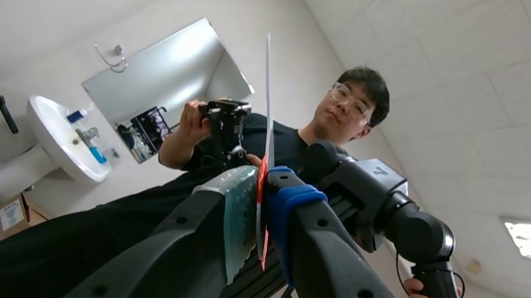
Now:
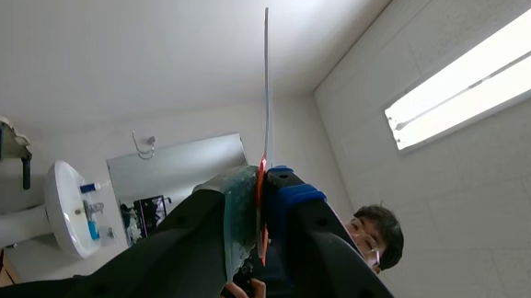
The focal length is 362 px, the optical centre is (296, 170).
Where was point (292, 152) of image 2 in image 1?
[267, 23]
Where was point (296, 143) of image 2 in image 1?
[270, 13]
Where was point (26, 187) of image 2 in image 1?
[14, 131]
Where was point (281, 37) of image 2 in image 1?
out of view
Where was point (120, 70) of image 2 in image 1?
out of view
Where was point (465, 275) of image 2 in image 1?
[465, 105]
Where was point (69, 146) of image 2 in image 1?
[37, 79]
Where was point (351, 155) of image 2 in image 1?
[330, 11]
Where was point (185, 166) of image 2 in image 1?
[163, 69]
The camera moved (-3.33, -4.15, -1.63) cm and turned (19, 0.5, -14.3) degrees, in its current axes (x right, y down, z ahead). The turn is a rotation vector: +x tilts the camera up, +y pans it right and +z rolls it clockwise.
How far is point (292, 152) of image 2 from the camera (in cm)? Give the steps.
Same point in image 1: (267, 23)
Lens distortion: small
Without the rotation = (267, 23) rotated by (-19, -0.5, 14.3) degrees = (286, 147)
Shift in x = 286 − 292 = -6 px, too small to triangulate
Depth by eye ≈ 254.1 cm
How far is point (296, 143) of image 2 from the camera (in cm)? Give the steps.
Same point in image 1: (270, 13)
Lens distortion: small
Without the rotation = (270, 13) rotated by (-19, -0.5, 14.3) degrees = (291, 139)
Shift in x = 291 − 296 = -5 px, too small to triangulate
Depth by eye ≈ 255.7 cm
